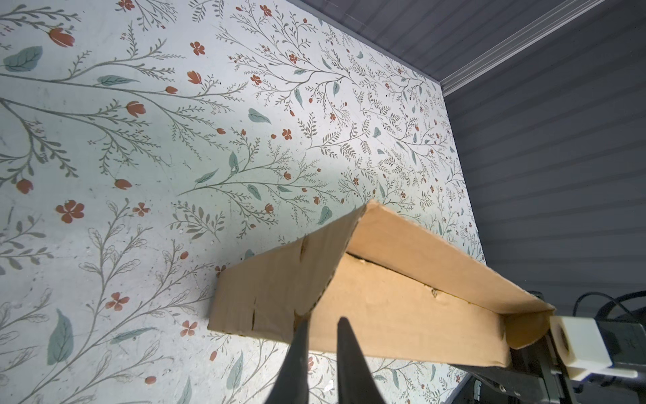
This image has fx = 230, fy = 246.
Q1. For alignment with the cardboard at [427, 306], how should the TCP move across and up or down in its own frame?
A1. Aligning the claw with the cardboard at [427, 306] in the tool frame takes 8.3 cm to the right and 5.9 cm down.

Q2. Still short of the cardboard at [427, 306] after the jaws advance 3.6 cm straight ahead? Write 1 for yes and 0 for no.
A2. 1

